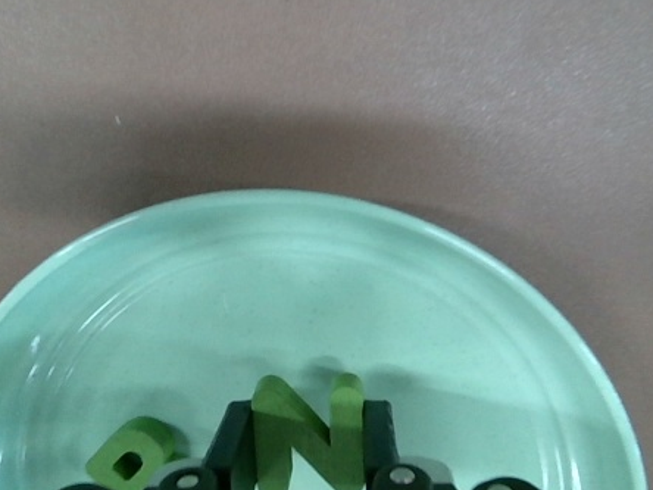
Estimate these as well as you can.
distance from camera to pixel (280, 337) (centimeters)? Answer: about 16.9cm
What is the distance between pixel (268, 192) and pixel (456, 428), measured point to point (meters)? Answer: about 0.091m
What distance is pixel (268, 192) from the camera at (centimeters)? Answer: about 13.7cm
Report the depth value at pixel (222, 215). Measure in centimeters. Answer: about 14.6cm
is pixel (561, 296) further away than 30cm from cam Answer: no
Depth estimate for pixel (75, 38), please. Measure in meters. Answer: about 0.160m
